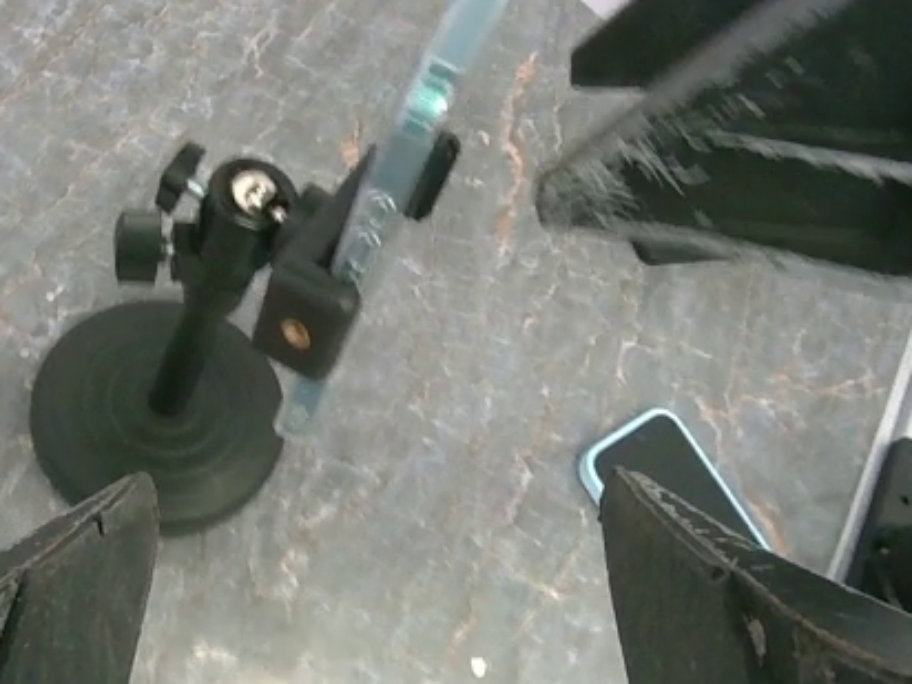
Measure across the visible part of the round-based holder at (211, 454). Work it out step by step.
Actual size ≈ 11.1 cm
Edge pixels: (37, 373), (278, 455)
Size in pixels = sqrt((278 - 37)^2 + (455 - 373)^2) = 255 px
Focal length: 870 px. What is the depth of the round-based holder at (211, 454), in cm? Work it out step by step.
Distance = focal length * actual size / size in pixels = 870 * 11.1 / 255 = 37.9 cm
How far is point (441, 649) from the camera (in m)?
0.398
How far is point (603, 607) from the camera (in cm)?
43.7
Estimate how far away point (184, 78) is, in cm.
48.4
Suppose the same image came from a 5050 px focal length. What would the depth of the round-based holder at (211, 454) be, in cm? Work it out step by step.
Distance = focal length * actual size / size in pixels = 5050 * 11.1 / 255 = 219.8 cm
